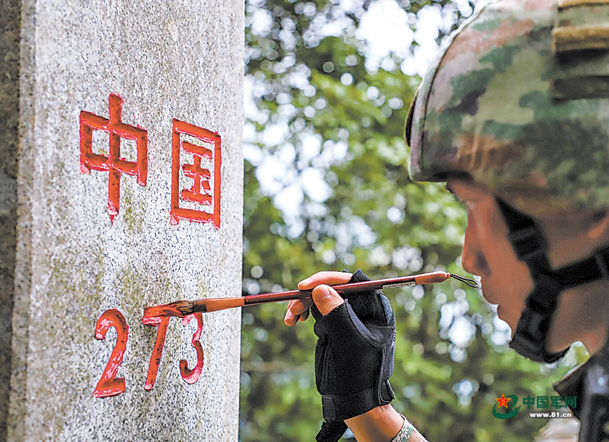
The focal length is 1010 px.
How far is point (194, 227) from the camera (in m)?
0.903
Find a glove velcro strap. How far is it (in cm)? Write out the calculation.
Position in the image: (356, 402)
Edges: (322, 411), (393, 391)
Span in pixels = √((393 − 322)² + (411 − 391)²) = 74 px
Actual span ≈ 6.0 cm
Depth = focal length × actual span ÷ span in pixels = 1010 × 6.0 ÷ 74 = 81.9 cm
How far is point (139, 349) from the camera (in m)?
0.821
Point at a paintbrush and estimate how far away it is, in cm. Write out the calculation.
Position in the image: (292, 296)
Edges: (144, 313), (475, 281)
Span in pixels = √((475 − 144)² + (313 − 281)²) = 333 px
Actual span ≈ 27.4 cm
Depth = focal length × actual span ÷ span in pixels = 1010 × 27.4 ÷ 333 = 83.1 cm
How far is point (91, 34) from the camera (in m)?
0.777
